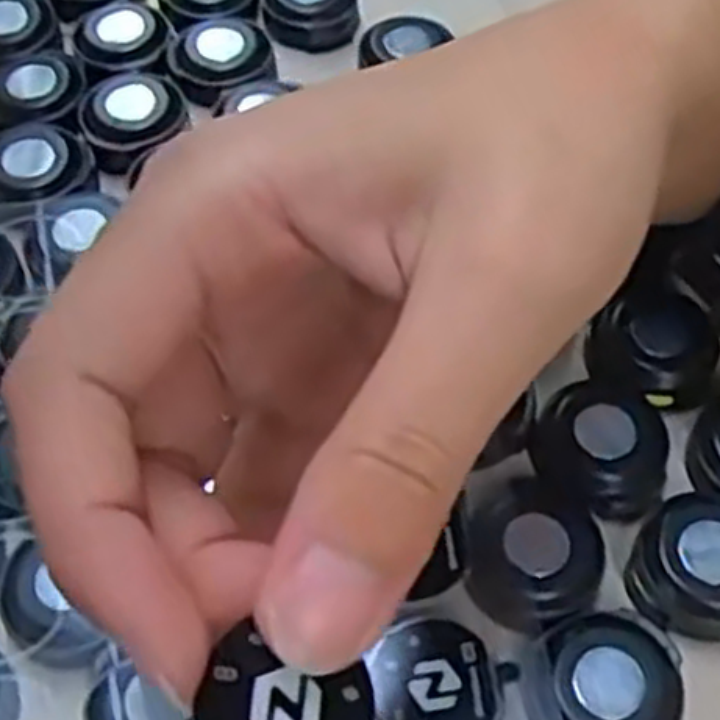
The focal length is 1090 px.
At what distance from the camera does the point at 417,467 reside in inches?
5.79

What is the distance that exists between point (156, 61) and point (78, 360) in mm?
192

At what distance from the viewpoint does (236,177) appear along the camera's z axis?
0.158 m

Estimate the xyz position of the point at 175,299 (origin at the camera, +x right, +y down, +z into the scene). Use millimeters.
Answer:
(-26, -9, 155)

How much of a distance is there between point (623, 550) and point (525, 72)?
116mm

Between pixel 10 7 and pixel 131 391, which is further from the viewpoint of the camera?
pixel 10 7

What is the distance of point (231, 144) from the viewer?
0.523 ft

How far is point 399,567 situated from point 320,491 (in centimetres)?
1.5

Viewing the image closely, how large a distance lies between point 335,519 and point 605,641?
0.313ft

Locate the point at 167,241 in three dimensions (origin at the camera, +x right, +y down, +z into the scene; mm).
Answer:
(-27, -17, 155)

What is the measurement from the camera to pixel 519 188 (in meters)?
0.155

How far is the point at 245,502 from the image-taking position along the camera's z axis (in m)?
0.212

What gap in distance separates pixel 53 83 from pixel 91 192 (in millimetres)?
43

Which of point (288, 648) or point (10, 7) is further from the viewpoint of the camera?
point (10, 7)

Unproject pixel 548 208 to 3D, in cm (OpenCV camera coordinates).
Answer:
(2.7, -2.2, 15.5)

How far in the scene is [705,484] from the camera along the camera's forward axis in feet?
0.787

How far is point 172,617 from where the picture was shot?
141 millimetres

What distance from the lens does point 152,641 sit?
0.139m

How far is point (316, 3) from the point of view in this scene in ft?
1.069

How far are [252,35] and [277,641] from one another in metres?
0.220
